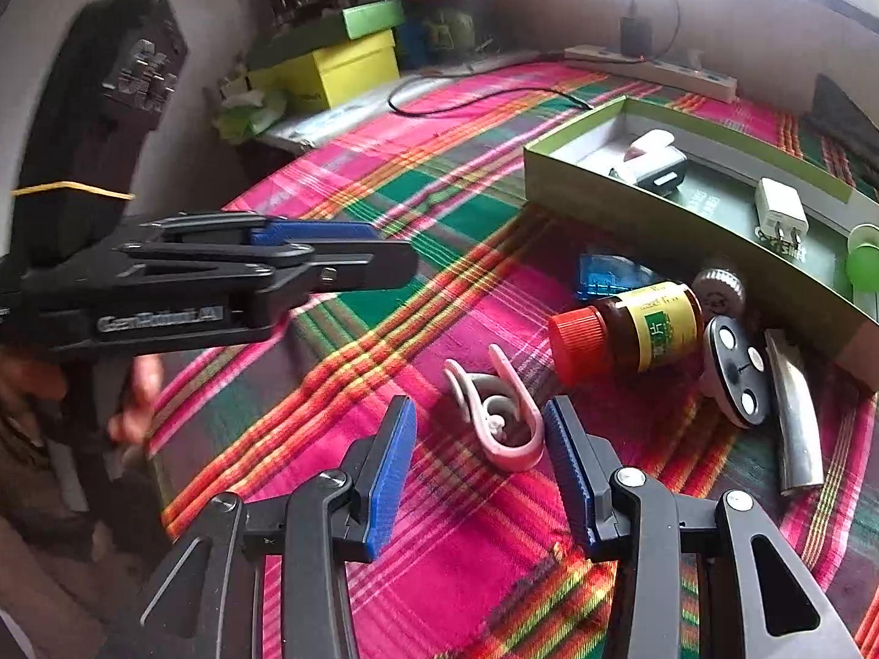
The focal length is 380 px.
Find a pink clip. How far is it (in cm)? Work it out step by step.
Location: (508, 397)
Edges: (472, 423), (528, 391)
Span in pixels = √((528 − 472)² + (423 − 391)²) = 64 px
True span ≈ 2.2 cm
Distance = focal length × true span / span in pixels = 380 × 2.2 / 64 = 13.1 cm
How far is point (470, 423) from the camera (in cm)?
13.8
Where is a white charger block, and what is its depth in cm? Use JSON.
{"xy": [783, 220], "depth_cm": 16.6}
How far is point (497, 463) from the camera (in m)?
0.120
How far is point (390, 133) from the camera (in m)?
0.343
